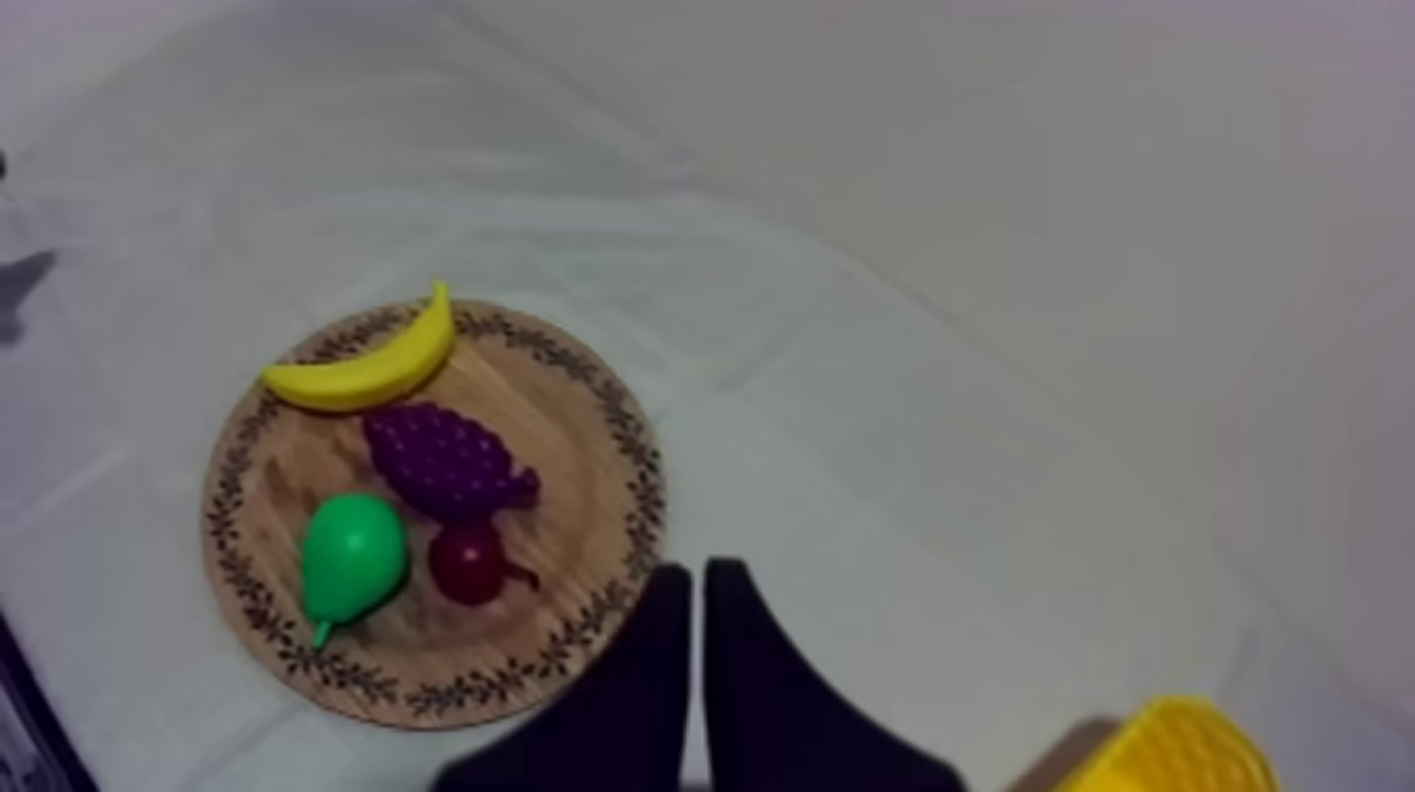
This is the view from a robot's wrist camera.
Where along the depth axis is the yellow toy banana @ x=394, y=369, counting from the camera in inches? About 19.8 inches from the camera.
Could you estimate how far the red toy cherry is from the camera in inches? It's about 17.2 inches away.
